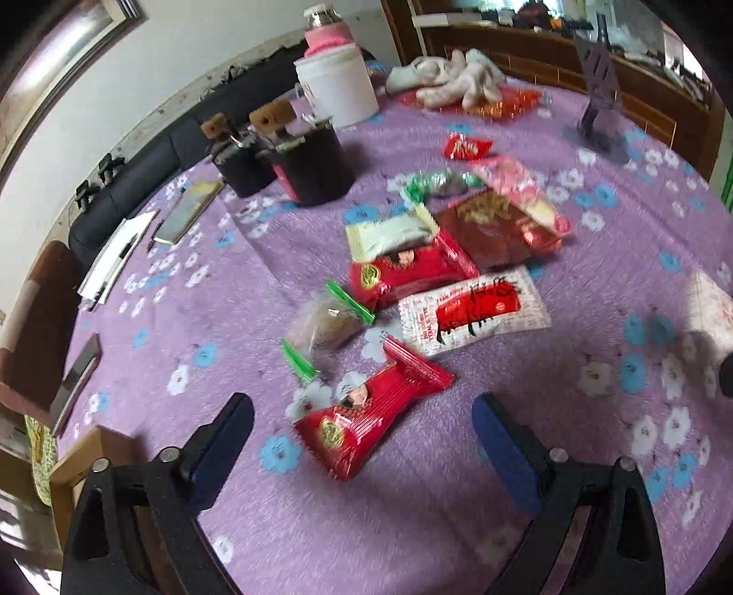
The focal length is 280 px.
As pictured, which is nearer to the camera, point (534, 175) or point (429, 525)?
point (429, 525)

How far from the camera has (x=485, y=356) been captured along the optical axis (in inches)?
4.90

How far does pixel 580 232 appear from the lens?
0.457ft

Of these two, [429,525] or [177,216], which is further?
[177,216]

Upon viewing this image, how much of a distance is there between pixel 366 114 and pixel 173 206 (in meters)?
0.320

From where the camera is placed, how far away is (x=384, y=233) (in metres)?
0.161

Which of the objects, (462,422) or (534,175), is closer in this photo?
(462,422)

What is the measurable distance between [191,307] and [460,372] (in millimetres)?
205

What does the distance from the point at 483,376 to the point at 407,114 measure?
31.8cm

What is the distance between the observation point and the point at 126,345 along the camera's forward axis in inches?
8.49

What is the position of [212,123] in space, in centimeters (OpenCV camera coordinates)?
(-18.5, -23.7, 25.1)

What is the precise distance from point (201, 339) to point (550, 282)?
0.231m

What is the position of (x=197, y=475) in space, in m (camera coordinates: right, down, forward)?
(-0.047, 0.046, 0.061)

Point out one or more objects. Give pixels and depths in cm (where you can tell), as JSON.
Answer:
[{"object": "white tub", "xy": [337, 92], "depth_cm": 25.4}, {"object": "cardboard tray", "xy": [87, 453]}, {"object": "red snack packet", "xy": [371, 421], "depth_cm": 11.0}, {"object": "grey phone stand", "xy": [596, 110]}]

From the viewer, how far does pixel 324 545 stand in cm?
9.7

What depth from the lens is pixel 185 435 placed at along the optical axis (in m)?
0.146

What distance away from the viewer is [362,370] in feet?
0.455

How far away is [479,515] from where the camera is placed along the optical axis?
89 millimetres
